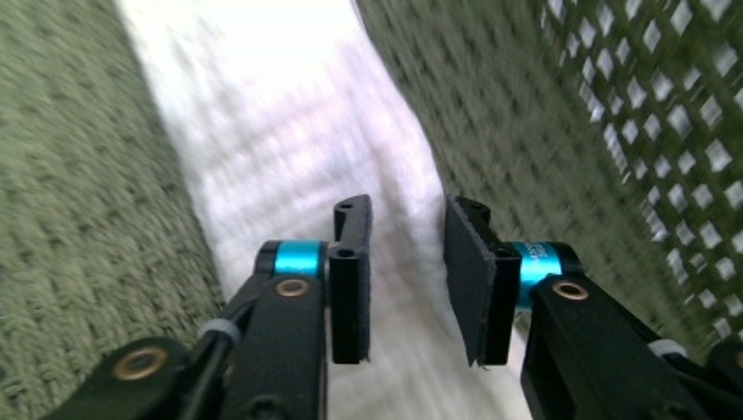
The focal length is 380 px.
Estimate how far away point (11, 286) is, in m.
0.131
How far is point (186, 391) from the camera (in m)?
0.052
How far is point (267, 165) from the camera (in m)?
0.126
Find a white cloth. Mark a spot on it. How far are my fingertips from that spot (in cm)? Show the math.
Where the fingertips would meet: at (404, 235), depth ≈ 11.4 cm
White cloth: at (293, 126), depth ≈ 12.8 cm
Forward = object depth - fingertip depth = 12.8 - 11.4 = 1.4 cm
Right of the fingertips ≈ -3.6 cm
Down from the fingertips ≈ -3.5 cm
Straight-line distance = √(forward² + right² + down²) = √(1.4² + (-3.6)² + (-3.5)²) = 5.2 cm
